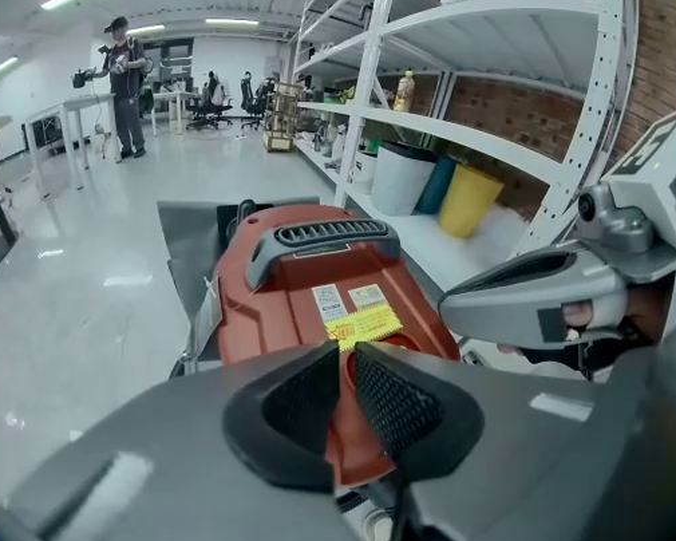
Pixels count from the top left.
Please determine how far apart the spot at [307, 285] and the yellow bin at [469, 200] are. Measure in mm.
Best guess: 810 mm.
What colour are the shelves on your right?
White
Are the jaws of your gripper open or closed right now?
Nearly closed
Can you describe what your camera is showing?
A gripper is held over a red machine or case with a grey handle, beside white shelves holding bins, with another gripper at the right and a person standing by a table in the background.
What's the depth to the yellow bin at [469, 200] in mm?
It's 687 mm away.
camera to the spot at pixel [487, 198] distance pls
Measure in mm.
About 653 mm.
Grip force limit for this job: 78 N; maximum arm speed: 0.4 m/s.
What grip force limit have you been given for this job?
The grip force limit is 78 N.
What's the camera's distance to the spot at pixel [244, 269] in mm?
165 mm.
